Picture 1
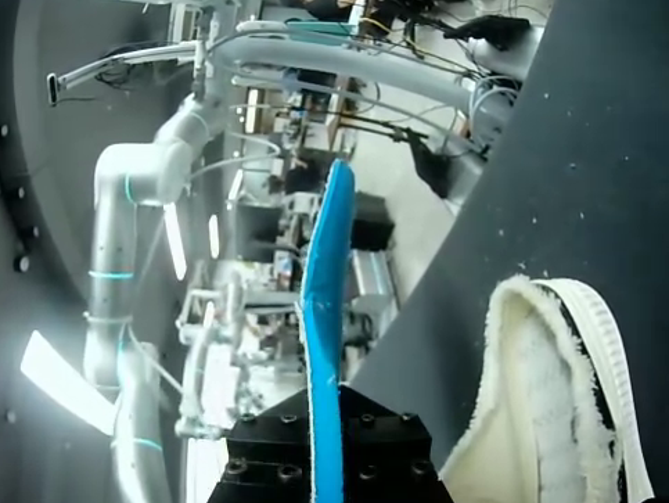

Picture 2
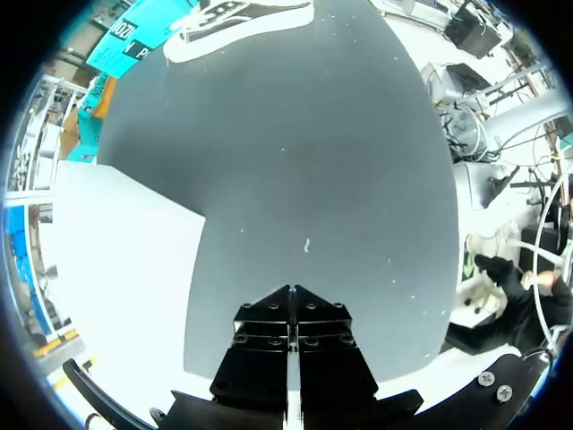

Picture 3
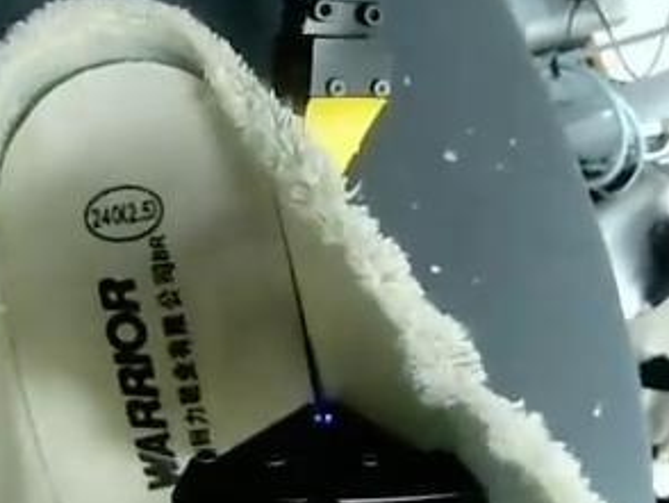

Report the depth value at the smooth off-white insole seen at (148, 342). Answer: 3.8 inches
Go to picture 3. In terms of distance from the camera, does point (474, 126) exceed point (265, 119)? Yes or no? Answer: yes
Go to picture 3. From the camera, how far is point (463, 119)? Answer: 6.2 inches
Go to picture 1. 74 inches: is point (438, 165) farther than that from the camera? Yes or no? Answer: no
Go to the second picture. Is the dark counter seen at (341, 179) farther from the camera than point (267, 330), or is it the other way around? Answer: the dark counter seen at (341, 179)
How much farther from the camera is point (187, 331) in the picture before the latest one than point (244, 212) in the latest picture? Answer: 5.3 inches
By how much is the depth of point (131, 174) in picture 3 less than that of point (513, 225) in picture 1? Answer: 4.4 inches
